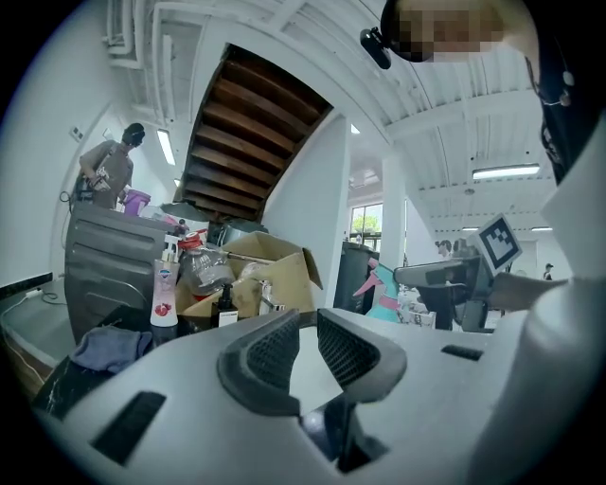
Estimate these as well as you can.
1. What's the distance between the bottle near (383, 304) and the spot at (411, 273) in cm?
7.2
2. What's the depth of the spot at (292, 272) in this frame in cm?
57.4
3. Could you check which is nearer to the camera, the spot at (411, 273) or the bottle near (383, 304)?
spot at (411, 273)
